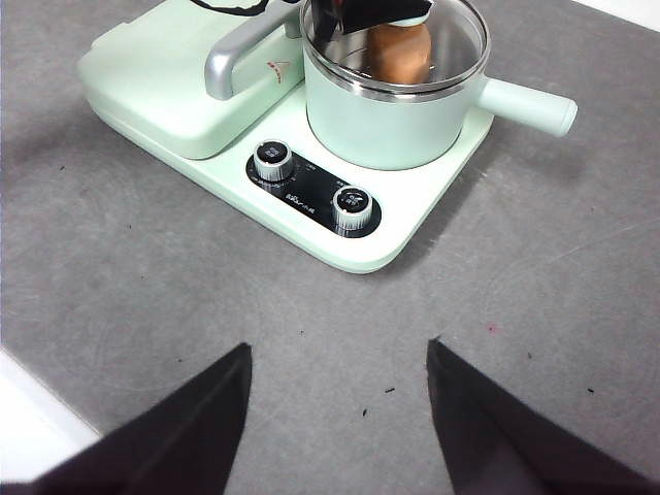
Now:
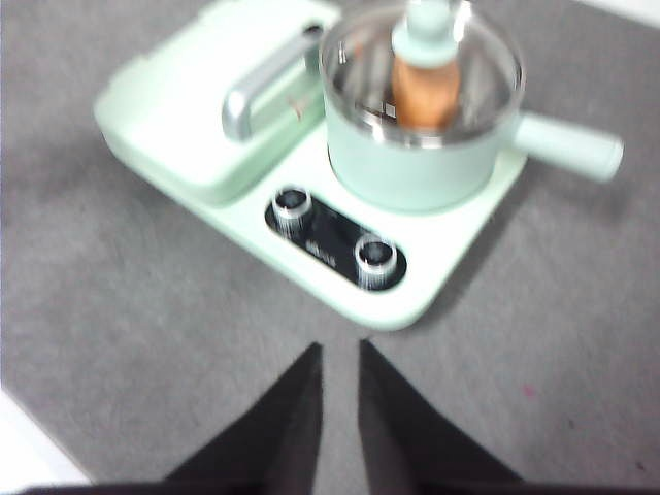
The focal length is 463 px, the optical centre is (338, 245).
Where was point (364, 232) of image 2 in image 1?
[342, 184]
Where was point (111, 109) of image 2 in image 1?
[93, 69]
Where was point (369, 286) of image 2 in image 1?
[346, 231]
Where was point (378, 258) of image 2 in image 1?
[355, 203]
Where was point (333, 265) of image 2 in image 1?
[313, 213]
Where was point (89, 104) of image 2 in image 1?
[68, 69]
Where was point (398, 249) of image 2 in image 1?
[374, 198]
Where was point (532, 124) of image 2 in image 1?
[497, 86]
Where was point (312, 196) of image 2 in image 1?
[293, 150]
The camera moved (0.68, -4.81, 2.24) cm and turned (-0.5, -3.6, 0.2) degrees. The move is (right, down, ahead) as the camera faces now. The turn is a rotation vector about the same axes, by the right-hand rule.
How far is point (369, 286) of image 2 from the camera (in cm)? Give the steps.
Match in image 1: (346, 231)
Lens distortion: small
Without the rotation = (346, 231) rotated by (0.5, 3.6, -0.2) degrees = (375, 227)
Disparity in y = 227 - 286 = -59 px
Pixels from centre = 227 - 245 = -18 px
Depth = (focal length * move down - pixels from centre * move ahead) / disparity = (463 * (-4.81) - (-18) * 2.24) / (-59) = (-2227.03 - (-40.32)) / (-59) = -2186.71 / (-59) = 37.1 cm
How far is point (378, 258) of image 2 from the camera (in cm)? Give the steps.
Match in image 1: (355, 203)
Lens distortion: small
Without the rotation = (355, 203) rotated by (0.5, 3.6, -0.2) degrees = (384, 199)
Disparity in y = 199 - 258 = -59 px
Pixels from centre = 199 - 245 = -46 px
Depth = (focal length * move down - pixels from centre * move ahead) / disparity = (463 * (-4.81) - (-46) * 2.24) / (-59) = (-2227.03 - (-103.04)) / (-59) = -2123.99 / (-59) = 36.0 cm
